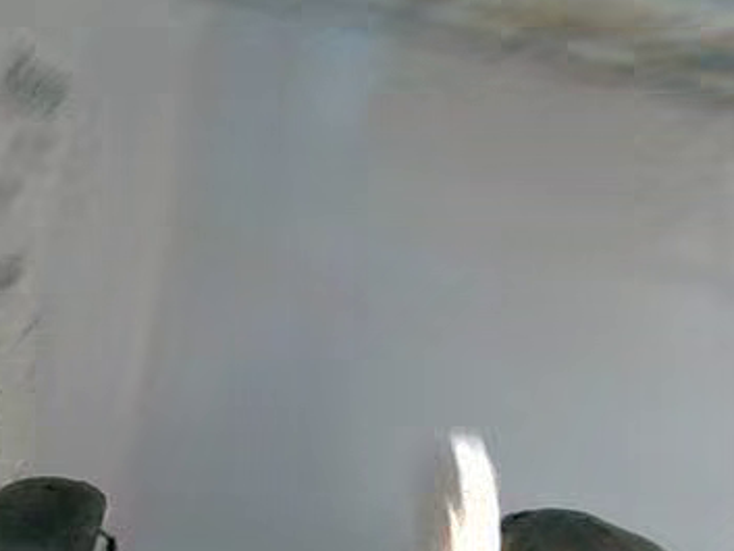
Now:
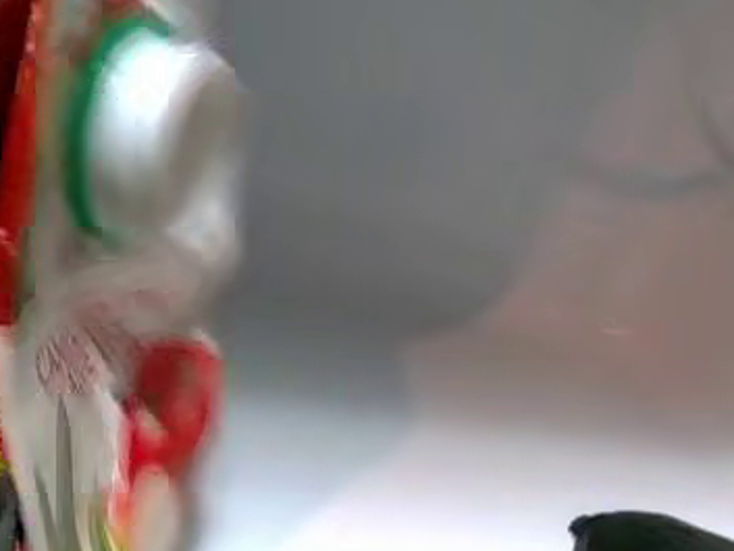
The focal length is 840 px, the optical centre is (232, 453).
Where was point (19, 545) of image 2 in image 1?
out of view
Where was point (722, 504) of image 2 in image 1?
out of view
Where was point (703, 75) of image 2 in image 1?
out of view
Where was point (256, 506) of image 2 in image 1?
out of view
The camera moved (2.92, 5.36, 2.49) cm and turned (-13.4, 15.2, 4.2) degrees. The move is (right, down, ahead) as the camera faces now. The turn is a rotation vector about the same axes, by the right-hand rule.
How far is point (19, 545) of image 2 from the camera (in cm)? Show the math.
Match in image 1: out of view, so can't triangulate
Depth by eye ≈ 10.7 cm
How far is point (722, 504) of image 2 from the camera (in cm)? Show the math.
Match in image 1: out of view, so can't triangulate
Depth by eye ≈ 28.5 cm
